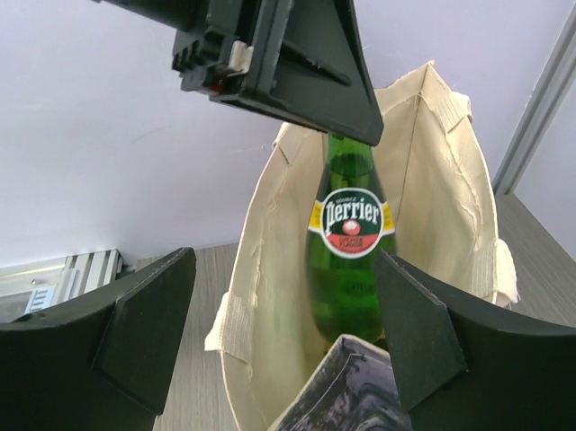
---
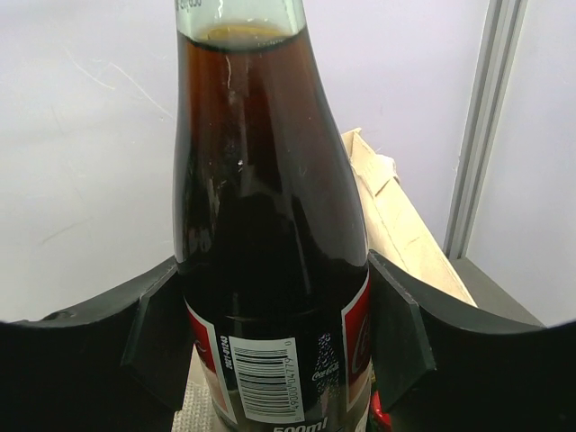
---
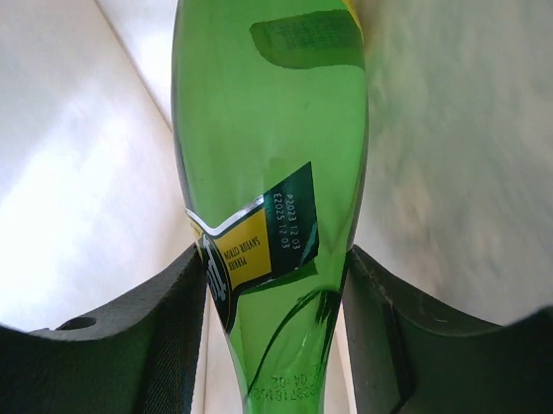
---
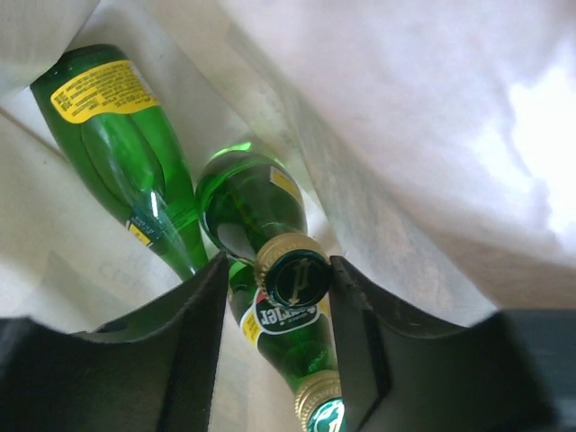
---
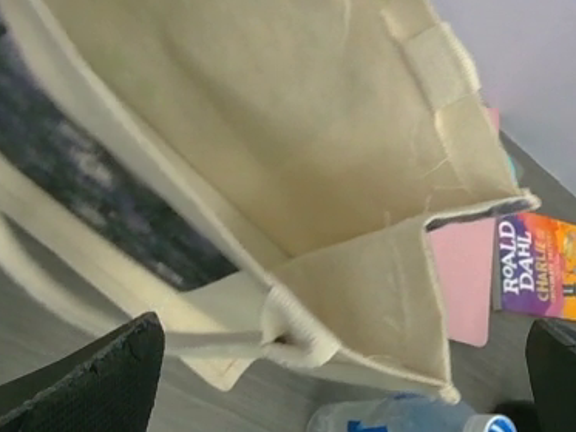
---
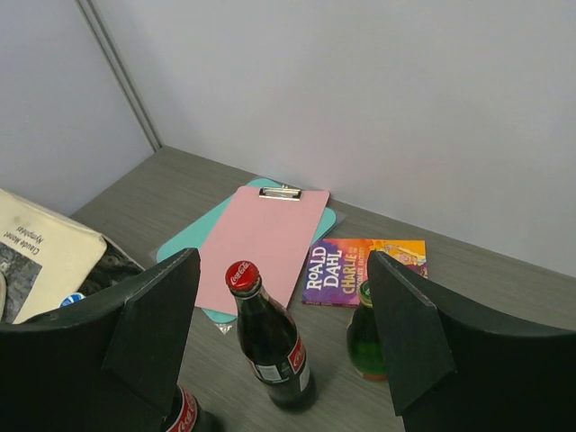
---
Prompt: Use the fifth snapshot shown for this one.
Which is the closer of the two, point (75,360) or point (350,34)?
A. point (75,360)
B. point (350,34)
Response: A. point (75,360)

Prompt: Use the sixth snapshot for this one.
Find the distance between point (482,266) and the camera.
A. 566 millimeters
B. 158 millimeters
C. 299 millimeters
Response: A. 566 millimeters

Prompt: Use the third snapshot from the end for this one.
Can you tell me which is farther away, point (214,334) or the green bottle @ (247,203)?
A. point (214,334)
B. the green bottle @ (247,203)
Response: B. the green bottle @ (247,203)

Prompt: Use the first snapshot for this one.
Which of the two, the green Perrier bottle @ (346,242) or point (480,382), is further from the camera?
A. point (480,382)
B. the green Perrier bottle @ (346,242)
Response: B. the green Perrier bottle @ (346,242)

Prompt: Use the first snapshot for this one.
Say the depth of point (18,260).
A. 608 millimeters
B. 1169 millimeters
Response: A. 608 millimeters

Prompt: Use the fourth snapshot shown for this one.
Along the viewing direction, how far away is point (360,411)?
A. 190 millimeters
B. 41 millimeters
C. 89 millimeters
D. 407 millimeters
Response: C. 89 millimeters

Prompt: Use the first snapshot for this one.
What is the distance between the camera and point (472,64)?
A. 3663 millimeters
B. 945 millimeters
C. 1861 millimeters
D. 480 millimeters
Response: D. 480 millimeters

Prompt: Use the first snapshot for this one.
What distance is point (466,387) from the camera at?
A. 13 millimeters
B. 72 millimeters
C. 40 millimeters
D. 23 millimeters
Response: B. 72 millimeters

